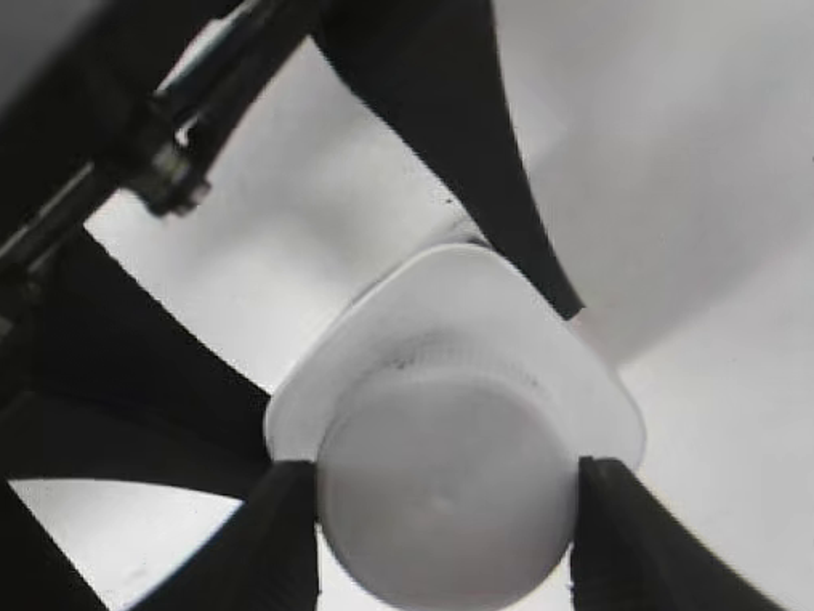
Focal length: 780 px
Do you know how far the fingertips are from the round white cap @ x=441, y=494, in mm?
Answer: Approx. 7 millimetres
